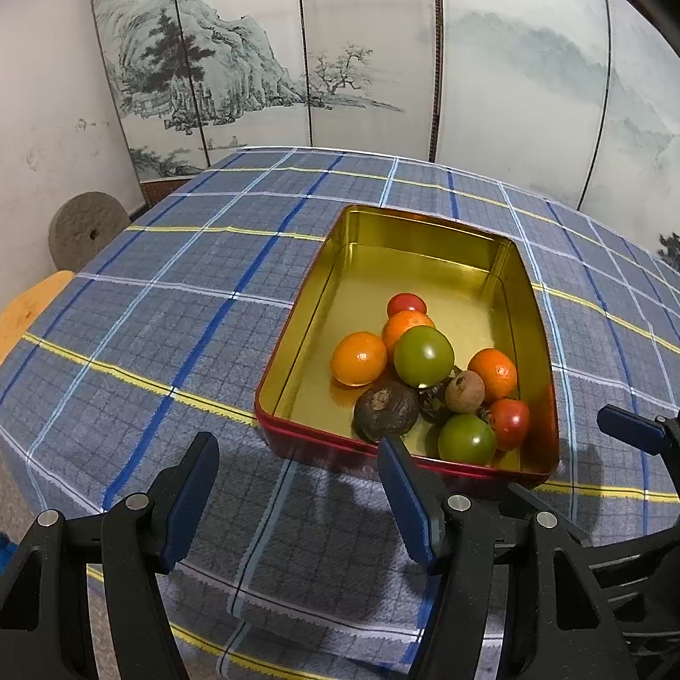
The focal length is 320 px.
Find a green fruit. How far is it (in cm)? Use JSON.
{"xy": [424, 355], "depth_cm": 17.2}
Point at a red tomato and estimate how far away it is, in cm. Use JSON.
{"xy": [404, 301], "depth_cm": 23.3}
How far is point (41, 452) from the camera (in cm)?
19.7
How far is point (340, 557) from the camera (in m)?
0.152
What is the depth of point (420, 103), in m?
0.651
